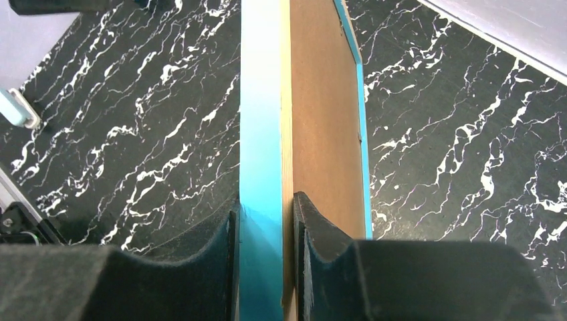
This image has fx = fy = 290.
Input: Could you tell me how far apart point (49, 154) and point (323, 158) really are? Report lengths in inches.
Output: Approx. 23.5 in
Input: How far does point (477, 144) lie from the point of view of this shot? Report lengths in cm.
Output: Approx. 41.2 cm
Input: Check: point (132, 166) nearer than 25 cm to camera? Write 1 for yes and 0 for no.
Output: 0
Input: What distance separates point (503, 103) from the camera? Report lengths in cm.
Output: Approx. 41.2 cm
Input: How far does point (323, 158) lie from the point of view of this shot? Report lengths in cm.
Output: Approx. 20.6 cm
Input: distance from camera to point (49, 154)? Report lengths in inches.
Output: Approx. 21.9 in
